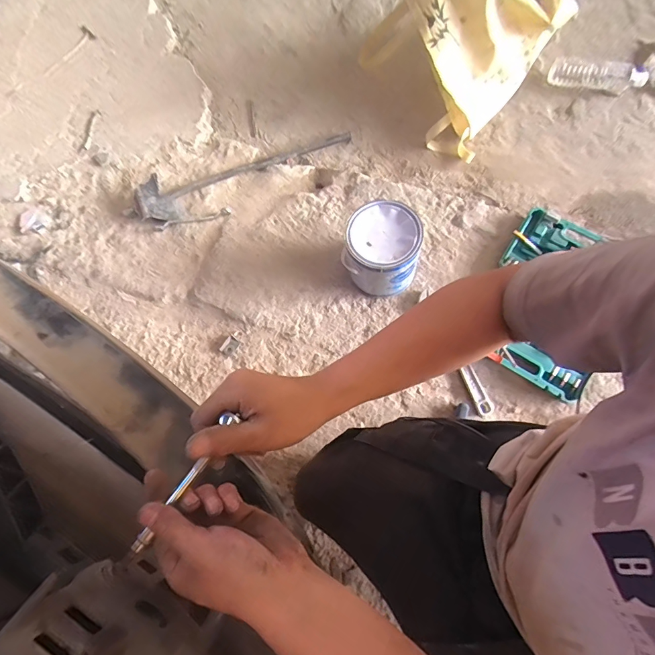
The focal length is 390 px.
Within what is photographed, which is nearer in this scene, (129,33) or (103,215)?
(103,215)

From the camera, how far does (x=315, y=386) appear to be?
352 millimetres

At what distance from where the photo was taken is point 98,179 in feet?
3.465

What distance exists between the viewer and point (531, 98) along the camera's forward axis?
103.8 cm

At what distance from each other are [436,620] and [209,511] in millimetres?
361

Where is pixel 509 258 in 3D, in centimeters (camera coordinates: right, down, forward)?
(42.0, -16.1, 91.1)

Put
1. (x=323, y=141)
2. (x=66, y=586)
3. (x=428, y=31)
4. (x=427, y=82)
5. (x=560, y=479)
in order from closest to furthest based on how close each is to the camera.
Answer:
1. (x=66, y=586)
2. (x=560, y=479)
3. (x=428, y=31)
4. (x=427, y=82)
5. (x=323, y=141)

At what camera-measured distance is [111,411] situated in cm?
40.4

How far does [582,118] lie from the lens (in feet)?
3.307

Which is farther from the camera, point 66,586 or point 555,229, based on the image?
point 555,229

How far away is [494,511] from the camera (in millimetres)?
487

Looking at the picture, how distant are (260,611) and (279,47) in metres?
1.348

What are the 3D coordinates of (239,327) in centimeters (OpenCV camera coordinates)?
(-20.5, -0.1, 92.0)

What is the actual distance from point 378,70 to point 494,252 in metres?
0.582

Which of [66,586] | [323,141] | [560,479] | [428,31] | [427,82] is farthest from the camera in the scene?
[323,141]

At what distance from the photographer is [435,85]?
3.165 ft

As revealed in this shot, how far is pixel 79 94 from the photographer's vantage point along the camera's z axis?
1.125 meters

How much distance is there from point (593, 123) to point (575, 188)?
0.588 ft

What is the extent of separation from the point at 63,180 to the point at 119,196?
0.168 meters

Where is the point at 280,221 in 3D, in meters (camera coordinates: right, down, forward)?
(-0.119, -0.265, 0.989)

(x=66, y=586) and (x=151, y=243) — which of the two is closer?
(x=66, y=586)

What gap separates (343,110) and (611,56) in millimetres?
677

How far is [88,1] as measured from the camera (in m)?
1.212
